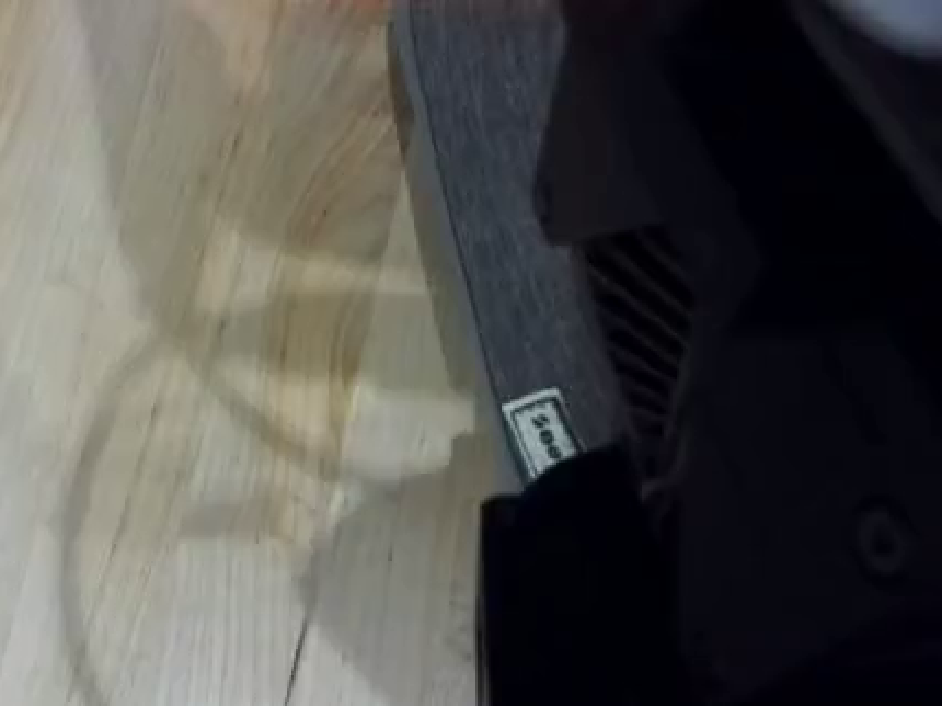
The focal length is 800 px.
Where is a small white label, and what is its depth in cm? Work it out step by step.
Position in the image: (537, 430)
Edges: (513, 443), (566, 423)
Span in the image = √((566 − 513)² + (443 − 423)²) = 57 px
Actual span ≈ 1.6 cm
Distance = focal length × actual span ÷ span in the image = 800 × 1.6 ÷ 57 = 22.5 cm
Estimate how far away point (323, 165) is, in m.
0.271
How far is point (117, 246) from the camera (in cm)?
26.8
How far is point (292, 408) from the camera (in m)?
0.264
